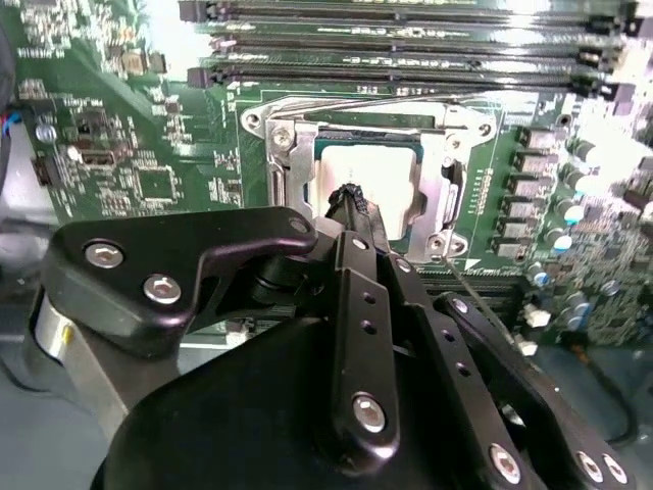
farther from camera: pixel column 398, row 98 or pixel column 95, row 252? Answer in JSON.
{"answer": "pixel column 398, row 98"}
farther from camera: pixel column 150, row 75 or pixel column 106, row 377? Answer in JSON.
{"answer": "pixel column 150, row 75"}
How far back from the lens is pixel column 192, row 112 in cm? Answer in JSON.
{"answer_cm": 16.5}
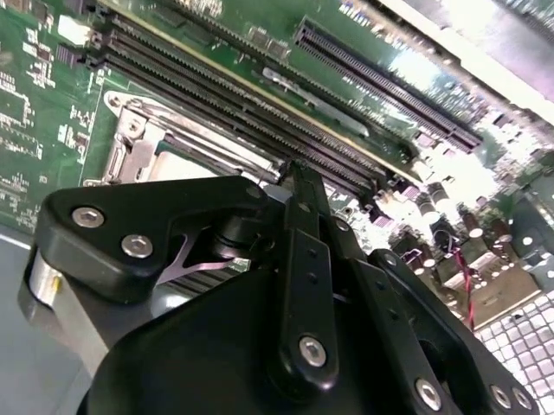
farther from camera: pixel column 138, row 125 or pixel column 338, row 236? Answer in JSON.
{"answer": "pixel column 138, row 125"}
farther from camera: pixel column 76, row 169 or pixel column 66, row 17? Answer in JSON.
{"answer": "pixel column 76, row 169"}
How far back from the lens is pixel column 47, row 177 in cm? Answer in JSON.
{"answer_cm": 18.8}
